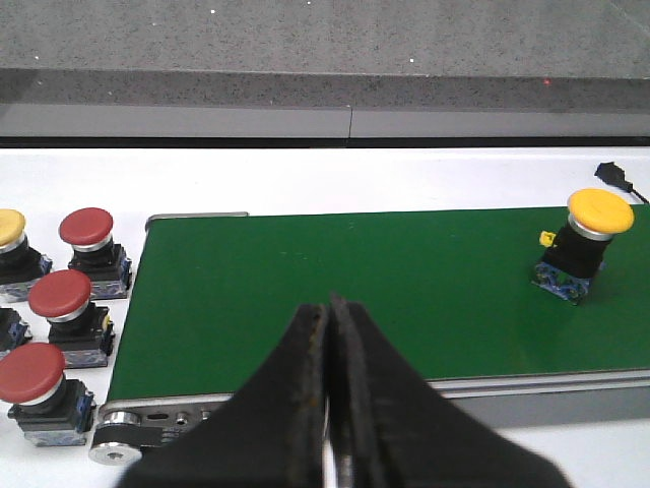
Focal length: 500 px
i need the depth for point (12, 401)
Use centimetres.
28.1 cm

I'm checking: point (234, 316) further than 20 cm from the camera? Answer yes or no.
yes

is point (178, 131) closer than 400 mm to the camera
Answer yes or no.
no

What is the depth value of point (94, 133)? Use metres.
0.563 m

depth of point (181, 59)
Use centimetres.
52.2 cm

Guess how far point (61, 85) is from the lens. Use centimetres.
51.3 cm

